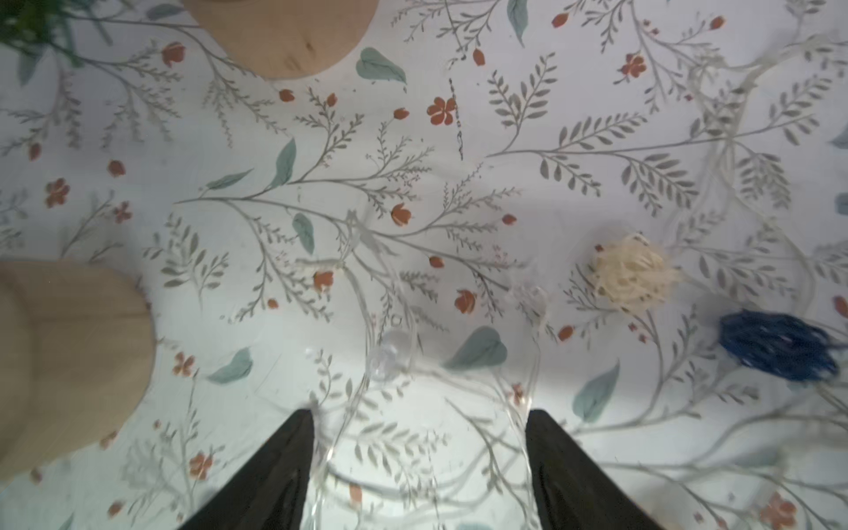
How far ahead along the tool axis is the rattan ball from the TCP (mm)? A rough figure will do. Spell it out.
Answer:
fifty-nine millimetres
sideways offset the rattan ball vs gripper
(in mm) A rough figure will do. Spell it out.
Answer:
right ninety-eight millimetres
